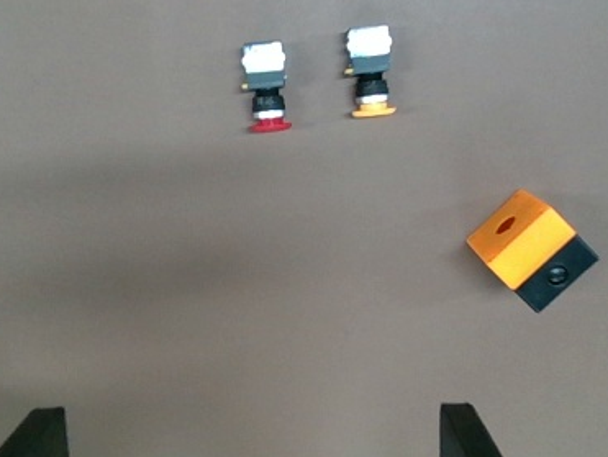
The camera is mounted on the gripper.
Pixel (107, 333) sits 632 mm from the camera.
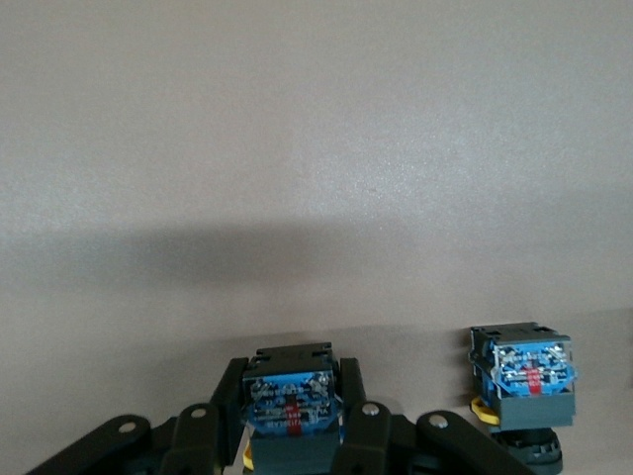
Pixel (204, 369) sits 192 mm from the camera.
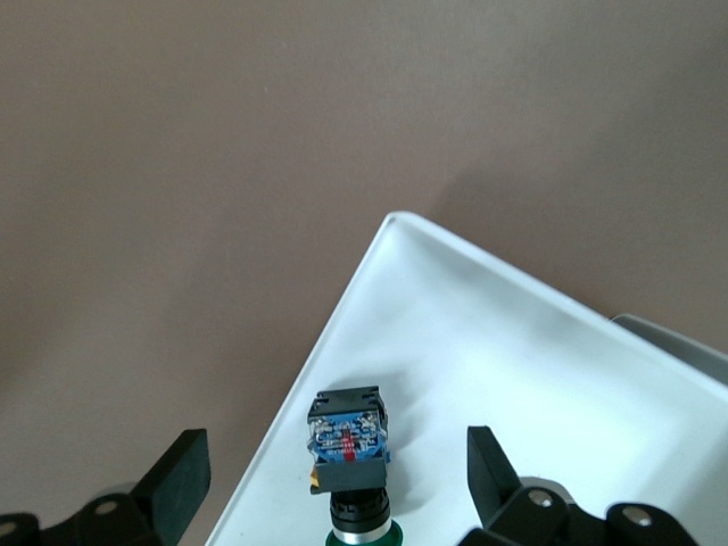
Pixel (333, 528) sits 216 mm from the camera.
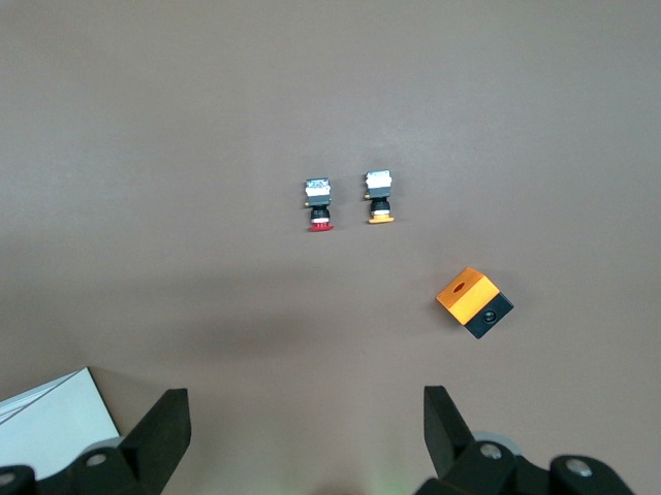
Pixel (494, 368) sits 657 mm from the camera.
